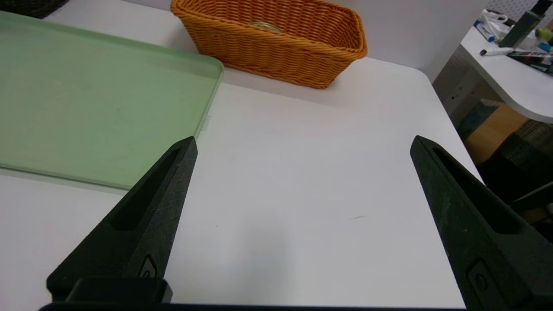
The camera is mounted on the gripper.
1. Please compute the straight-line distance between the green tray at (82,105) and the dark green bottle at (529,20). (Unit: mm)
It's about 1060 mm.
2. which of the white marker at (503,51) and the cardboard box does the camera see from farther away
The cardboard box, I'd say.
